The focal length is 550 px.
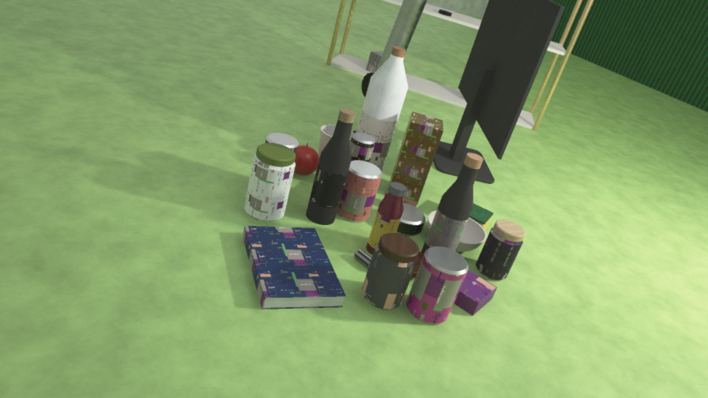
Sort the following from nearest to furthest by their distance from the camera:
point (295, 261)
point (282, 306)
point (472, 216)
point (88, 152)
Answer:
point (282, 306) < point (295, 261) < point (88, 152) < point (472, 216)

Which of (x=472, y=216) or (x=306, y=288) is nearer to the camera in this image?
(x=306, y=288)

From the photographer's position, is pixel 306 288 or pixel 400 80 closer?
pixel 306 288

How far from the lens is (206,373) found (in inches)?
27.63

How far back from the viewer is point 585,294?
111.1 centimetres

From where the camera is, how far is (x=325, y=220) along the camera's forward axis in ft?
3.56

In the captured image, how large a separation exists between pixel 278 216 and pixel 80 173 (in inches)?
14.87

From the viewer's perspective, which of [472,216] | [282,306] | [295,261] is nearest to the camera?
[282,306]

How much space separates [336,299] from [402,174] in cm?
44.9

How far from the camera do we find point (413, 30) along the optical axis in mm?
1308

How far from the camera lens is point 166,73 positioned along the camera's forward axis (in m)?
1.61

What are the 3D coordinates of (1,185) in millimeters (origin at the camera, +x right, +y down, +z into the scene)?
(-600, -22, 935)

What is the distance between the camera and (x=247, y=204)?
3.415ft

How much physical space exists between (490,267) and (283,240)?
40.1 cm

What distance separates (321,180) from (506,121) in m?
0.49

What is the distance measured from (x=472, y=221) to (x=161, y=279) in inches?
25.61

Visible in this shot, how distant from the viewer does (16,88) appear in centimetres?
127.5

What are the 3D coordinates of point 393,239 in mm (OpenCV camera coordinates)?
(64, 66, 887)

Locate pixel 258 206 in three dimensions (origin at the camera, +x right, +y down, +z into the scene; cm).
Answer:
(-17.8, 1.4, 102.5)

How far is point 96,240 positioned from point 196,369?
0.31 metres

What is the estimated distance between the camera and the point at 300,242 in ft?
3.20

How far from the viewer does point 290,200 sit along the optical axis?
3.739 feet
